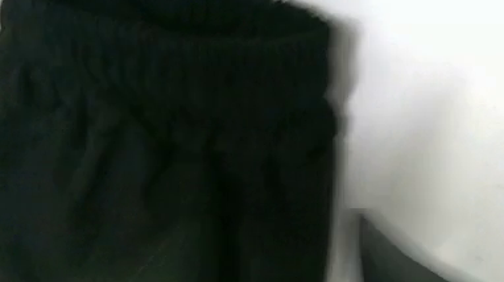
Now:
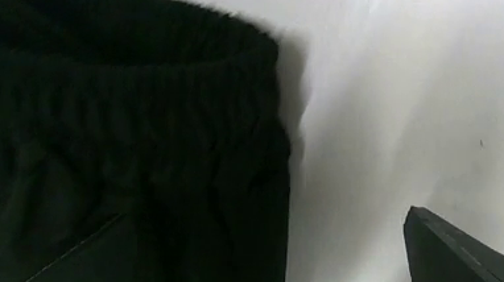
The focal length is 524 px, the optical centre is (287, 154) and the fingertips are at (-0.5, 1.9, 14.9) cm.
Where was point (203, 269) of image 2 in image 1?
[251, 239]
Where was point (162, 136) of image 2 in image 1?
[235, 104]
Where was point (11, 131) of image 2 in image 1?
[88, 98]
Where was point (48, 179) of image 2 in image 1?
[121, 144]
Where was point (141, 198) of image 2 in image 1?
[207, 163]
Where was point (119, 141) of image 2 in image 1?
[193, 107]
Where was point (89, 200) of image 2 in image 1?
[157, 165]
